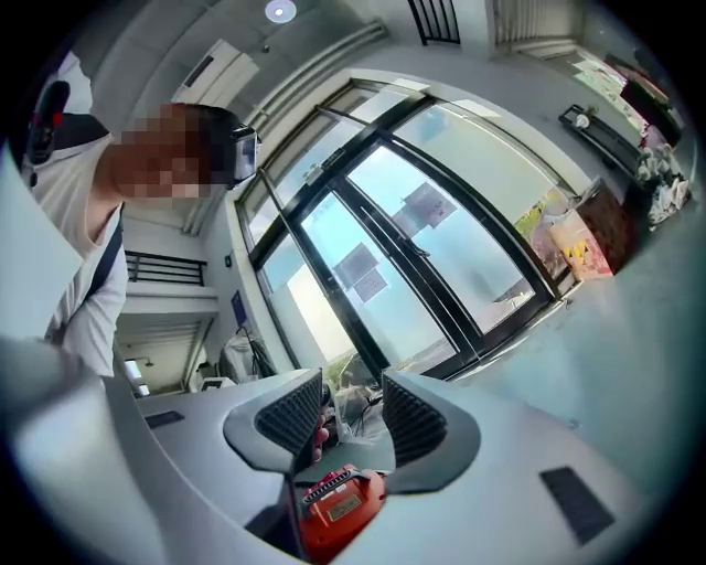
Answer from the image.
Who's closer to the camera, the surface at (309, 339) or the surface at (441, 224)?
the surface at (441, 224)

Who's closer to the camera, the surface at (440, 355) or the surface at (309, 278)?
the surface at (440, 355)

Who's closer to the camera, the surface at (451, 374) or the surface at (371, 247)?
the surface at (451, 374)

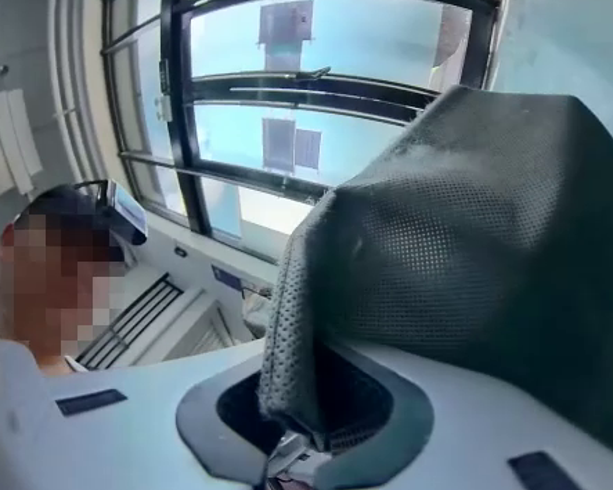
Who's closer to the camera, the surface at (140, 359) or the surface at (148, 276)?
the surface at (140, 359)

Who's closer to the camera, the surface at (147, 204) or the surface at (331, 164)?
the surface at (331, 164)

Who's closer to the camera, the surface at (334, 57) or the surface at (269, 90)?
the surface at (334, 57)

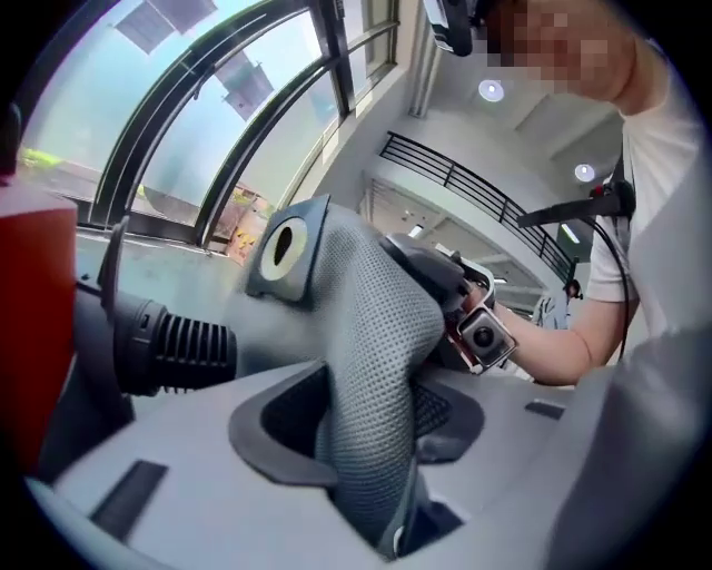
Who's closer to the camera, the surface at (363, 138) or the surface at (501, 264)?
the surface at (363, 138)

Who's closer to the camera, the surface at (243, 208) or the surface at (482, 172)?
the surface at (243, 208)

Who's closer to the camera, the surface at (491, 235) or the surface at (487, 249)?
the surface at (491, 235)

